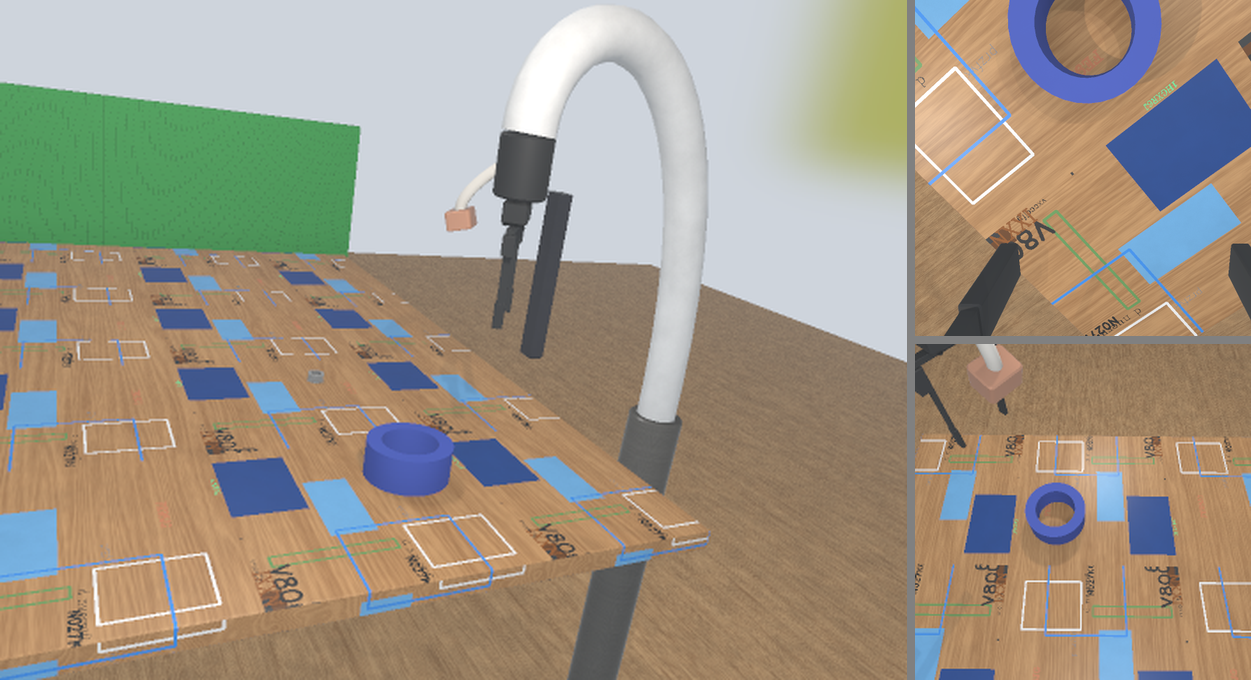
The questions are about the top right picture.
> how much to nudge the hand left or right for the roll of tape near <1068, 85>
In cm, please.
left: 4.4 cm
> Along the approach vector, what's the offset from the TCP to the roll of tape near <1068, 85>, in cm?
17.7 cm
